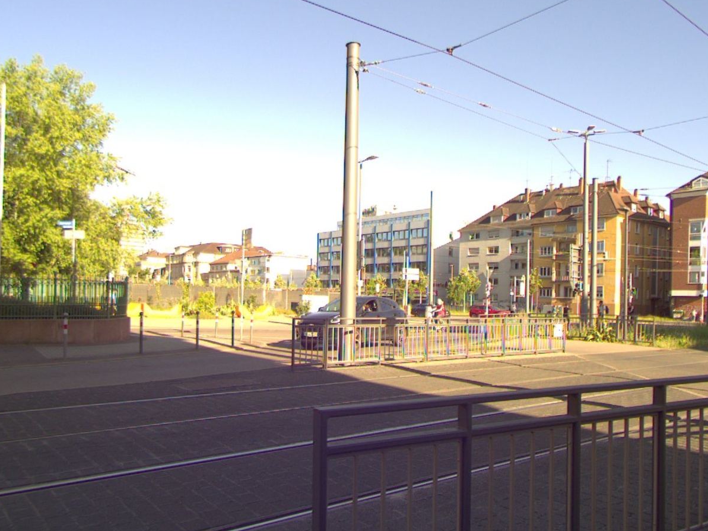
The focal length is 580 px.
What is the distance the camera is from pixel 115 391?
25.3ft

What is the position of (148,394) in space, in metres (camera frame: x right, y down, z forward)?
(-2.80, 1.68, 7.67)

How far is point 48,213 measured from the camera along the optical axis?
52.3m

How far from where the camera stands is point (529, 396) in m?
8.38

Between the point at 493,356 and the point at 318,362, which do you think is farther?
the point at 493,356

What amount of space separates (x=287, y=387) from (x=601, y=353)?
10.6 meters

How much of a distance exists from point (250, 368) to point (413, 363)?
355 centimetres

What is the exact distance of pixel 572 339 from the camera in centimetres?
2040

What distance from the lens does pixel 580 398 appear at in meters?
8.56

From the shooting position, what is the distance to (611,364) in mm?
13213

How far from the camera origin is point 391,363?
38.9ft

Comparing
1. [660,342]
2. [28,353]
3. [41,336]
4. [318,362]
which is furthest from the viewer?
[660,342]

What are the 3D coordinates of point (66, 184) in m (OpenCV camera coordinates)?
(-26.56, -7.22, 52.60)

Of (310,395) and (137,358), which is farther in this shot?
(137,358)

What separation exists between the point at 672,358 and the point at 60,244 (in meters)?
52.4

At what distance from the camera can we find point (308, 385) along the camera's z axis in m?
8.83

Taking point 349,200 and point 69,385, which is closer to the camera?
point 69,385

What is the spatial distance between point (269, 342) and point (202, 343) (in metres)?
2.15

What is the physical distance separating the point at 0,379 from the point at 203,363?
12.6ft

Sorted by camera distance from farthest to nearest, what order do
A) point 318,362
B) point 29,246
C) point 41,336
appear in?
point 29,246 → point 41,336 → point 318,362

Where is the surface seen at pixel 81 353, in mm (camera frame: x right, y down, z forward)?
(-6291, 1944, 12954)

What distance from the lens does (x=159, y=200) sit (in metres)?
57.8

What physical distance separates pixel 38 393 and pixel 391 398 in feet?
15.2
